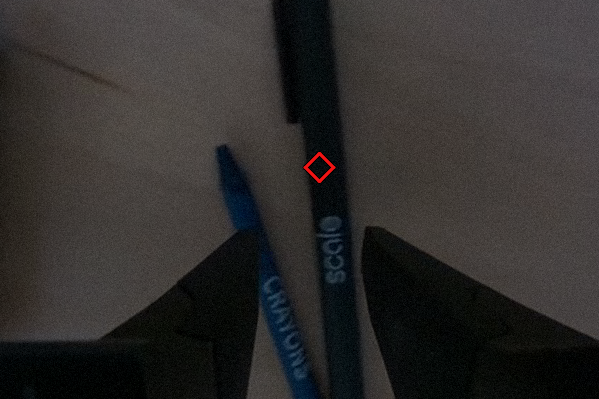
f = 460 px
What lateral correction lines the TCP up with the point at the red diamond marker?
Right: 0.3 cm.
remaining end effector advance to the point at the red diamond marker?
1.0 cm.
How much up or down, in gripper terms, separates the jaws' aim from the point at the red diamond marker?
Up: 1.8 cm.
